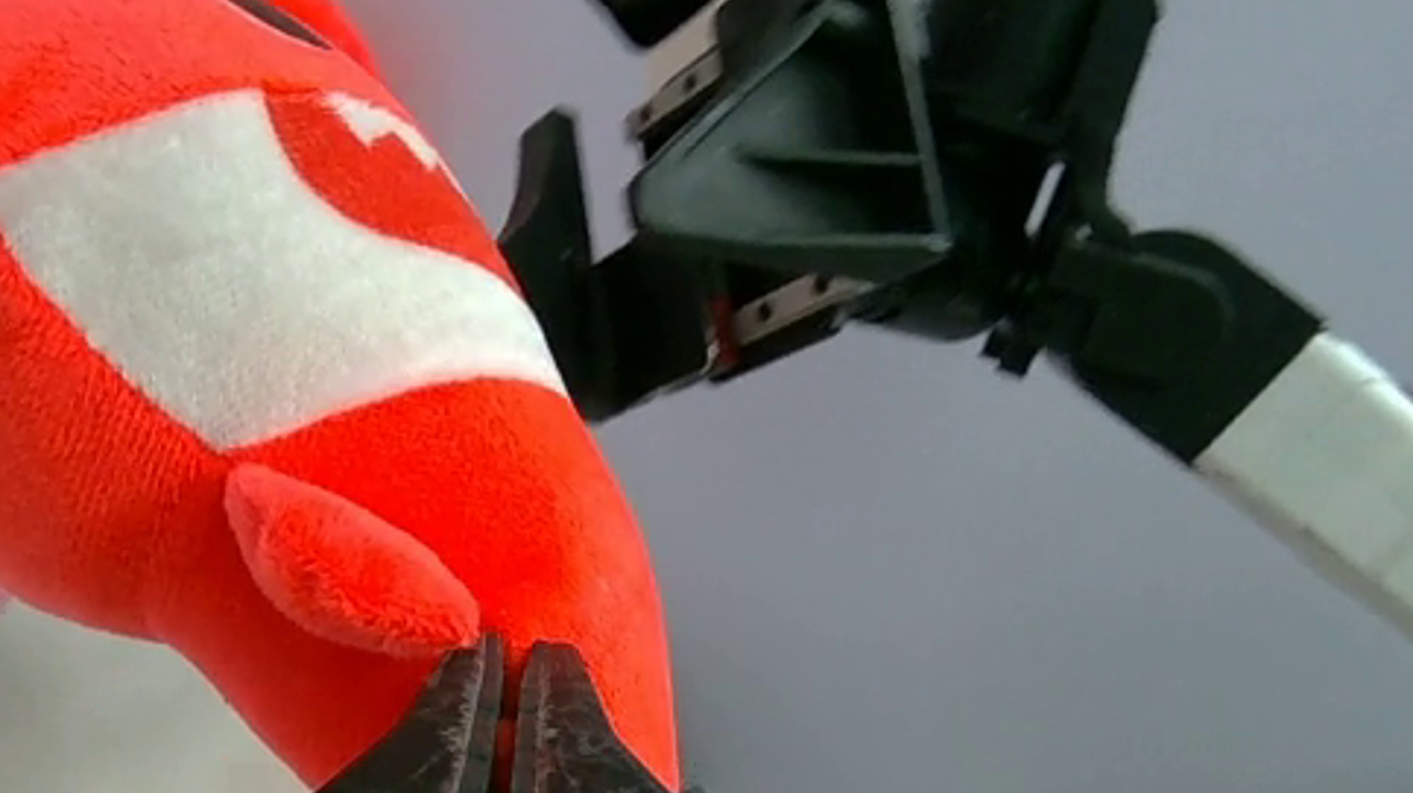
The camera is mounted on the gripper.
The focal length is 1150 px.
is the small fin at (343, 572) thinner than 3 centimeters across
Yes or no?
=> Yes.
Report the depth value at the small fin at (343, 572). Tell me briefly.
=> In this image, the depth of the small fin at (343, 572) is roughly 13.9 centimeters.
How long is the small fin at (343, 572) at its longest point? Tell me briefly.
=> Judging from the image, the small fin at (343, 572) is about 3.5 centimeters long.
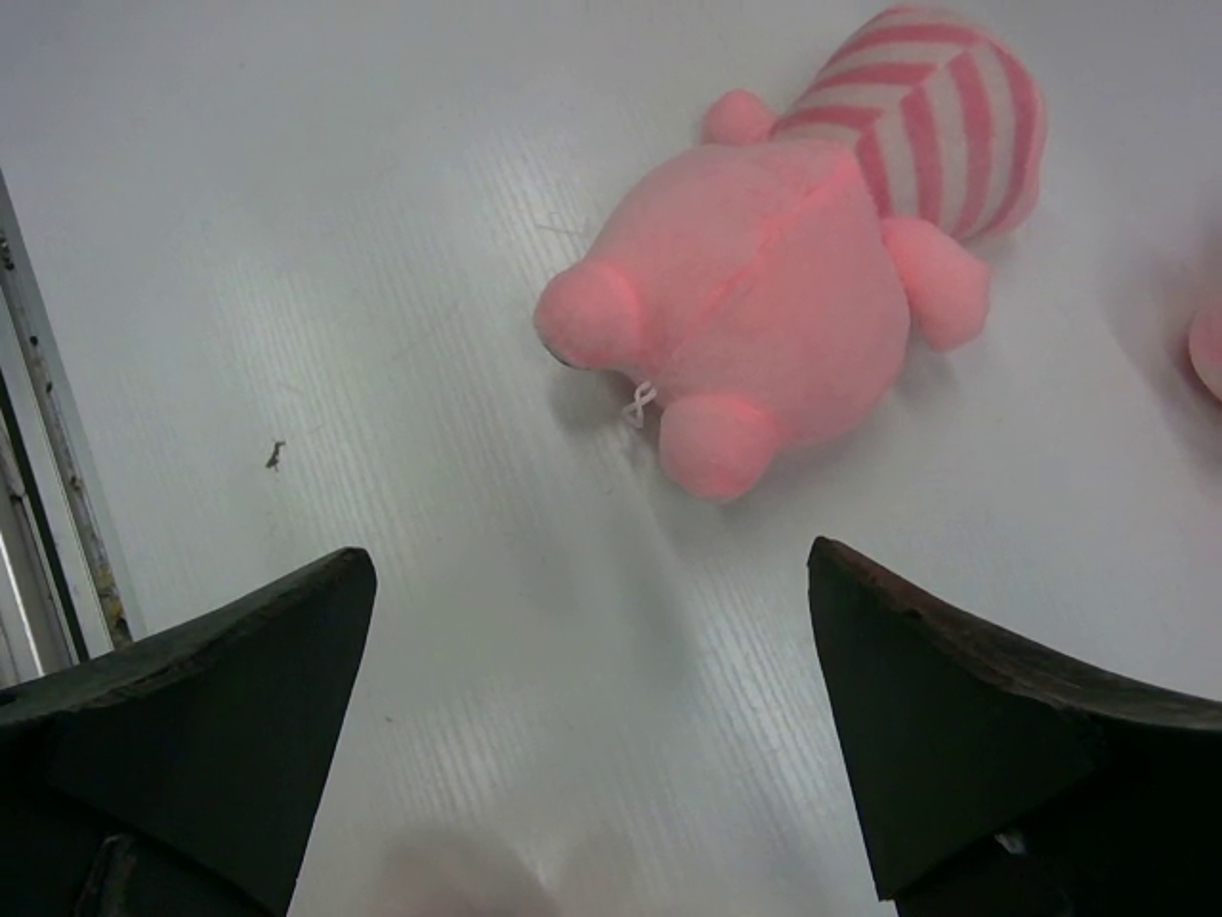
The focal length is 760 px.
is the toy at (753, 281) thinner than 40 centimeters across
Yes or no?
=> Yes.
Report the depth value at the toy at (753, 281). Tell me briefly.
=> In this image, the depth of the toy at (753, 281) is roughly 23.5 centimeters.
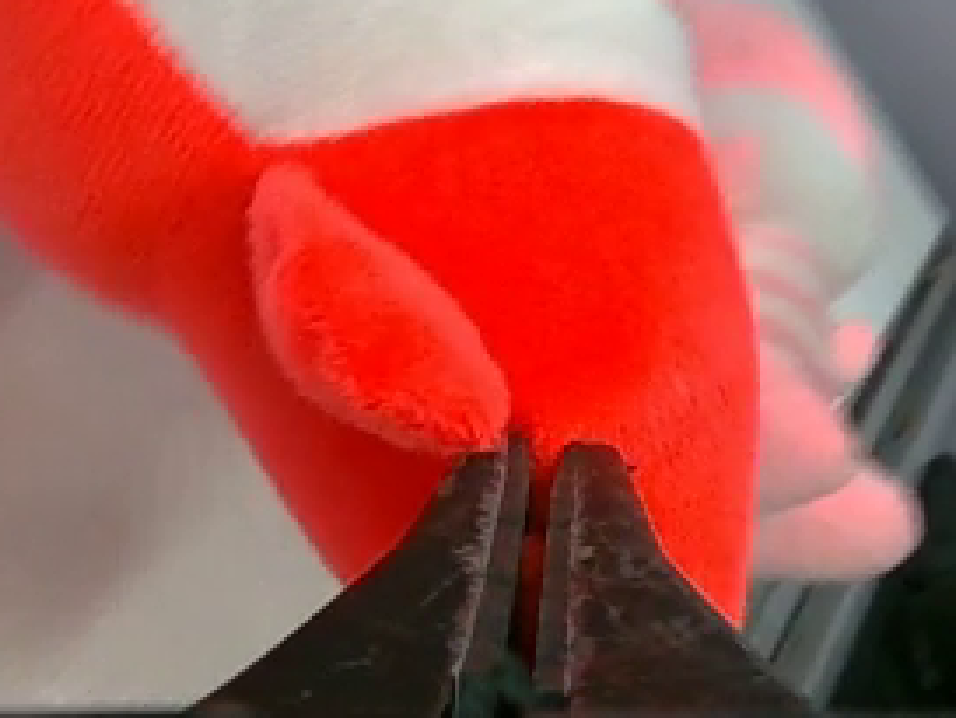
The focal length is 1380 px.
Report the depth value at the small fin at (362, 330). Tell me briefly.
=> In this image, the depth of the small fin at (362, 330) is roughly 14.0 centimeters.
